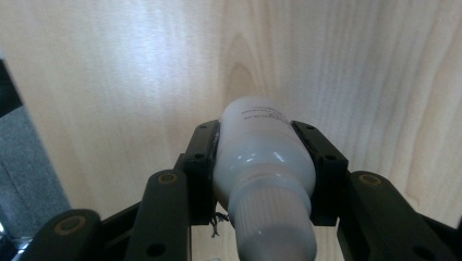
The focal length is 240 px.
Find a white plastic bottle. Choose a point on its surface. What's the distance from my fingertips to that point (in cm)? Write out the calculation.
Where the fingertips would meet: pixel (249, 144), depth ≈ 11.2 cm
White plastic bottle: pixel (264, 171), depth ≈ 6.8 cm
Ahead = object depth - fingertip depth = 6.8 - 11.2 = -4.4 cm
Right of the fingertips ≈ 0.1 cm
Down from the fingertips ≈ 0.5 cm
Distance = √(ahead² + right² + down²) = √((-4.4)² + 0.1² + 0.5²) = 4.4 cm
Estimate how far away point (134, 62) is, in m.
0.13
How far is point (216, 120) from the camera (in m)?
0.13
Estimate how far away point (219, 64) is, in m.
0.13
